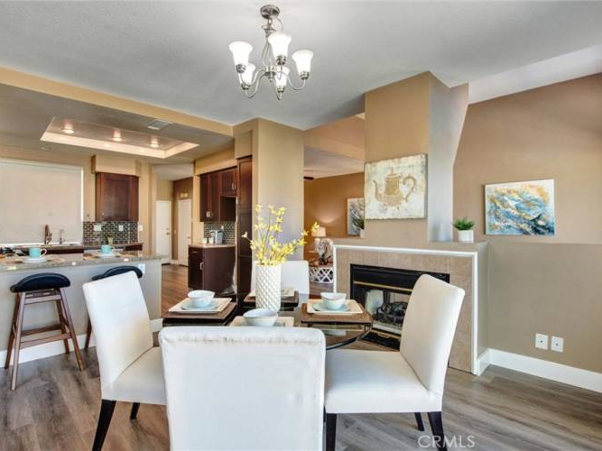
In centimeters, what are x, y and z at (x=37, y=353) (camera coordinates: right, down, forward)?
(-240, 116, 277)

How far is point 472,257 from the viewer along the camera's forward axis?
2755 mm

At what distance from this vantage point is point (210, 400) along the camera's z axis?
3.49 ft

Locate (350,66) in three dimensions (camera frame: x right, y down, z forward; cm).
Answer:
(44, -144, 290)

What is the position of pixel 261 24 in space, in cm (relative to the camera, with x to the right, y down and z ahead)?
(-29, -144, 227)

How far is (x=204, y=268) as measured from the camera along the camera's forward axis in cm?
518

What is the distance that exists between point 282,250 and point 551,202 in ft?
13.1

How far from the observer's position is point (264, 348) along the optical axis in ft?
3.39

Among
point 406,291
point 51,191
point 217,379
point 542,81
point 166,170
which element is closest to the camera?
point 217,379

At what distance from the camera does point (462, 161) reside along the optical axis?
489 cm

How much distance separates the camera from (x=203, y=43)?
2479 mm

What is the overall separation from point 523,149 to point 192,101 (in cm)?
428

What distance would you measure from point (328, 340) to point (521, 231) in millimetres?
4031

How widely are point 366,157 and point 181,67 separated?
6.58 ft

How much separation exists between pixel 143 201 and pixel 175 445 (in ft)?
19.9

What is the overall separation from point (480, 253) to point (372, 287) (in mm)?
1040

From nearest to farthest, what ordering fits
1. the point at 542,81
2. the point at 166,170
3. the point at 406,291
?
the point at 406,291, the point at 542,81, the point at 166,170

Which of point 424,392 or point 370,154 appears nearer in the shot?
point 424,392

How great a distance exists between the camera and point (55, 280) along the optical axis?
2545 millimetres

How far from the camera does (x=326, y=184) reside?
28.5ft

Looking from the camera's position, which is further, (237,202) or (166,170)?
(166,170)

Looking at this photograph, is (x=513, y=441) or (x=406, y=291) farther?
(x=406, y=291)

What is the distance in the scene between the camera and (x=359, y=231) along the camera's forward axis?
7.79 m
